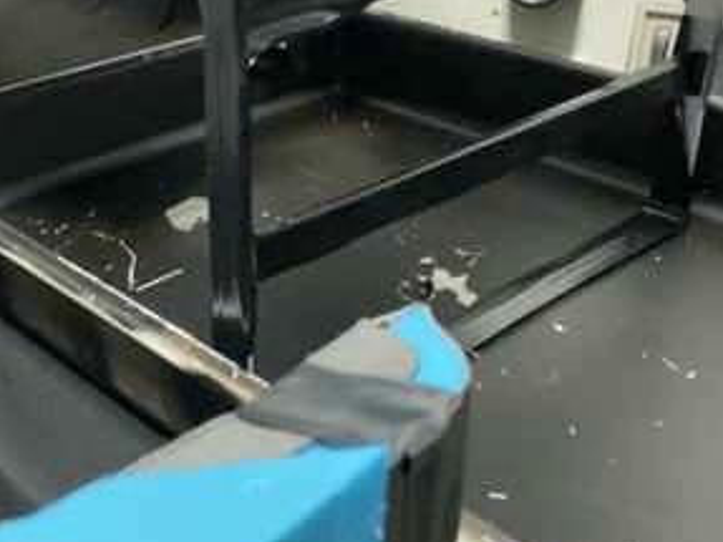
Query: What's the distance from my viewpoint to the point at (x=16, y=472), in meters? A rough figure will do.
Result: 0.30 m
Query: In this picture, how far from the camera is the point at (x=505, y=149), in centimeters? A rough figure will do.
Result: 36 cm
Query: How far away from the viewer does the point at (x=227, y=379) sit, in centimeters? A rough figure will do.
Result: 29 cm
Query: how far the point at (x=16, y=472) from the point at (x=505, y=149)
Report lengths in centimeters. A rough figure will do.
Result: 17 cm
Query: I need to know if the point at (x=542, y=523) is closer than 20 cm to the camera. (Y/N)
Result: N
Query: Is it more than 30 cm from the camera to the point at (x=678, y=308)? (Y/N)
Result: Y
